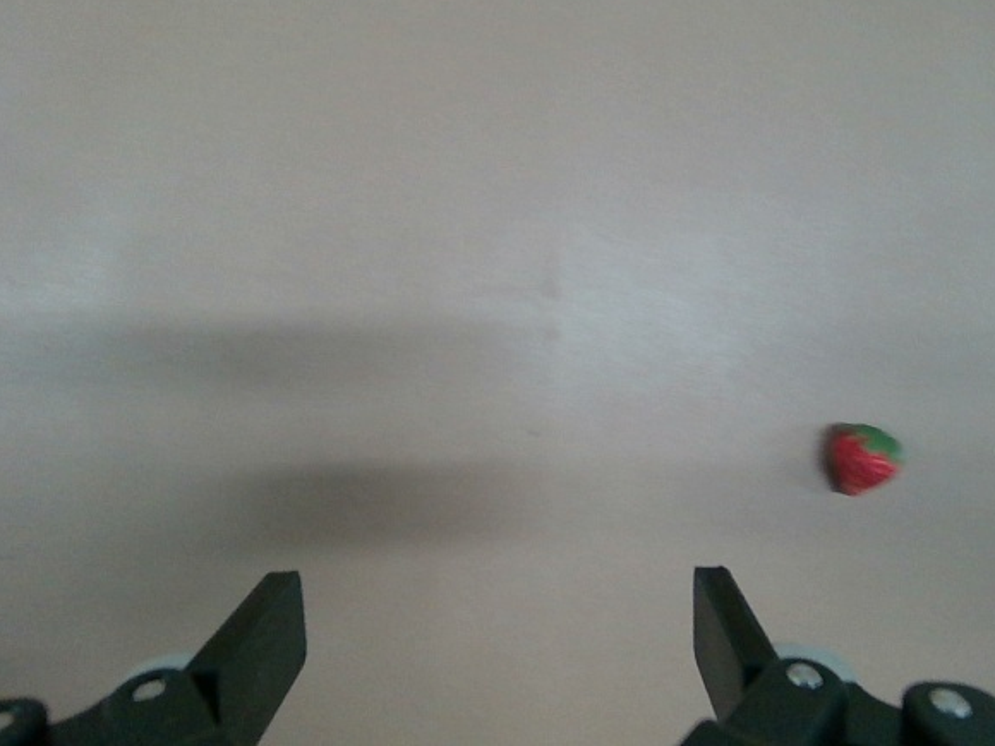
[request] Fingertips to the small red strawberry near (865, 455), what's the distance in inches? Format: JSON
[reply] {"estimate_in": 9.3}
